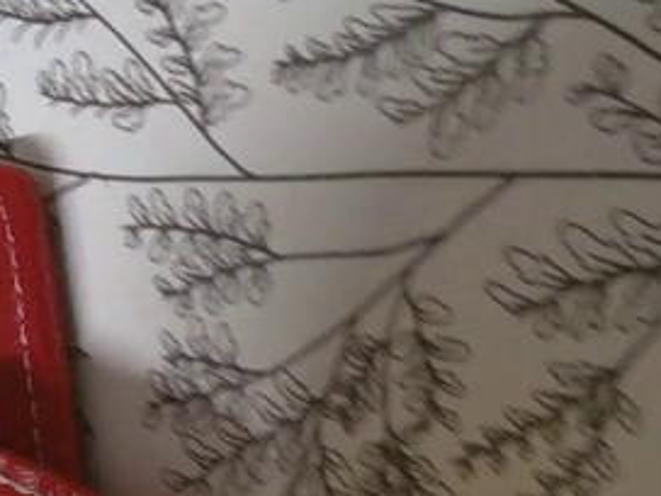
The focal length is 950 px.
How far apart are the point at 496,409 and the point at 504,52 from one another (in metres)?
0.032

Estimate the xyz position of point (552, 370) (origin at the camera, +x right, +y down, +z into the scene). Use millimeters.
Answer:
(19, 11, 84)

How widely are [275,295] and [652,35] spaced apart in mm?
42

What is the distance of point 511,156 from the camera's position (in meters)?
0.084

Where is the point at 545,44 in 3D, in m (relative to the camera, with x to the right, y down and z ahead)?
(0.018, -0.017, 0.082)

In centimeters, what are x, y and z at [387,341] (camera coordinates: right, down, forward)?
(0.5, 0.9, 9.1)

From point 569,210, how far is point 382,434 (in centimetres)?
2.8

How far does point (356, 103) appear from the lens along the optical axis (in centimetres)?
9.1

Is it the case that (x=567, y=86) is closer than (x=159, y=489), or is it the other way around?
(x=567, y=86)

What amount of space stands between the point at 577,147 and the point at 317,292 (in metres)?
0.028

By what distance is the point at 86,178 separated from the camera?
10.6 cm

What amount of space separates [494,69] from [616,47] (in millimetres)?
10

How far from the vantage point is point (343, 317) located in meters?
0.093

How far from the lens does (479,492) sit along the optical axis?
89mm

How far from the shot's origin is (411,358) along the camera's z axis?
9.0cm

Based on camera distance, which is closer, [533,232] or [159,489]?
[533,232]

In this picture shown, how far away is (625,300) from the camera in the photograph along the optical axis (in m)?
0.081

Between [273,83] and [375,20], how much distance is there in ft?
0.040

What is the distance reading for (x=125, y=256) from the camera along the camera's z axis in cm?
10.5

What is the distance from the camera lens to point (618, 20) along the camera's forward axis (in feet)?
0.261
